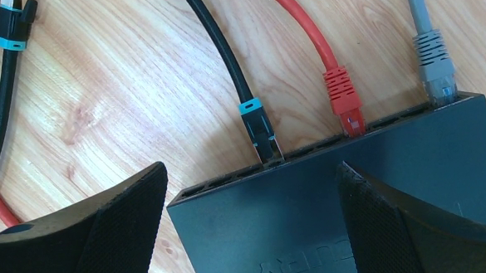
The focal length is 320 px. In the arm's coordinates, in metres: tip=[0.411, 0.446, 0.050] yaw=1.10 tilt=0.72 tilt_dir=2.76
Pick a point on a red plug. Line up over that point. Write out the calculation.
Red plug: at (345, 99)
Where the gripper would land: (253, 161)
Gap right in the picture ≈ 0.044 m
Gap up in the picture ≈ 0.031 m
Picture right, in the arm's axes = (cos(yaw), sin(yaw)) = (cos(1.10), sin(1.10)) = (0.454, 0.891)
Picture up, in the arm's axes = (-sin(yaw), cos(yaw)) = (-0.891, 0.454)
Move = gap right × picture right + gap up × picture up = 0.044 × (0.454, 0.891) + 0.031 × (-0.891, 0.454) = (-0.008, 0.053) m
New position = tip + move = (0.411, 0.446) + (-0.008, 0.053) = (0.403, 0.499) m
Distance to move = √((-0.008)² + 0.053²) = 0.054 m
Lined up to begin with (within 0.02 m)? 0.054 ≥ 0.02, so no
